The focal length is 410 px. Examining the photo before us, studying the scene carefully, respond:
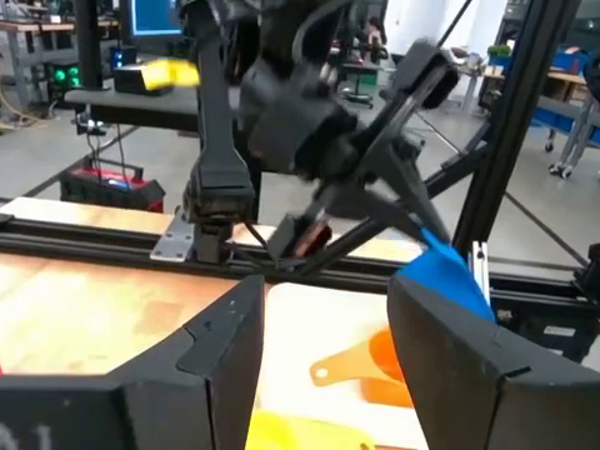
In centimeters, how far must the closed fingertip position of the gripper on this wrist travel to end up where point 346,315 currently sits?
44.9

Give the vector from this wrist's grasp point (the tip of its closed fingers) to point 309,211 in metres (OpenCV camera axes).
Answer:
(-0.001, -0.030, 0.194)

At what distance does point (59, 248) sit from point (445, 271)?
53.4cm

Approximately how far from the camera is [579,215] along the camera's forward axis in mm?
3425

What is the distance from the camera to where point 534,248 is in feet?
9.072

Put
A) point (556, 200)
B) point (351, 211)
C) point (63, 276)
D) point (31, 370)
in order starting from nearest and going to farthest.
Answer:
point (351, 211), point (31, 370), point (63, 276), point (556, 200)

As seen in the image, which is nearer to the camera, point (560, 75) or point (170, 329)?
point (170, 329)

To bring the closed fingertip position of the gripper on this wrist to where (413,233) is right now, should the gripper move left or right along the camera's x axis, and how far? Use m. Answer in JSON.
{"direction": "right", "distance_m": 0.067}

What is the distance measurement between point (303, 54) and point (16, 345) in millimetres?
419

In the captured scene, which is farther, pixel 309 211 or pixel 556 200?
pixel 556 200

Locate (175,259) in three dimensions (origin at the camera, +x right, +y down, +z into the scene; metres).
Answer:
(-0.177, 0.049, 0.569)

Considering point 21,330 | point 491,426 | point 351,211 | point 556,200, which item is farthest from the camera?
point 556,200

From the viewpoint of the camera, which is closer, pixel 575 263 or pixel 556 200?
pixel 575 263

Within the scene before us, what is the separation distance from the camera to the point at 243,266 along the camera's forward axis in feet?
1.920

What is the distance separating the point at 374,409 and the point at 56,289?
1.370ft

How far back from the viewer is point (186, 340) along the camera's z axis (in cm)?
6.8

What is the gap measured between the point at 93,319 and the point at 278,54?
1.240 feet

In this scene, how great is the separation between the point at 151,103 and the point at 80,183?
48.56 inches

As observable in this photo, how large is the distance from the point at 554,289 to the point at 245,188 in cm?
50.4

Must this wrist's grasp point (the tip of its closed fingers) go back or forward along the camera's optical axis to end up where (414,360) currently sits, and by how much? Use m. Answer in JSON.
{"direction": "back", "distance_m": 0.021}

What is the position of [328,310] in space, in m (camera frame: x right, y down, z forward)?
(0.037, 0.116, 0.547)

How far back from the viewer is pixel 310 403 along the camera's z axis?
41.0 cm

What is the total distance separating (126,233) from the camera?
623 millimetres

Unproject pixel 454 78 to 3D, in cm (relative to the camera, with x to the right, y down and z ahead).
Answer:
(10.3, -9.8, 27.2)

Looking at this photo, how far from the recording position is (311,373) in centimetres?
44.6

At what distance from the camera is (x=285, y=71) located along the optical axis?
0.978ft

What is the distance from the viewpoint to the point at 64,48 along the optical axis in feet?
15.478
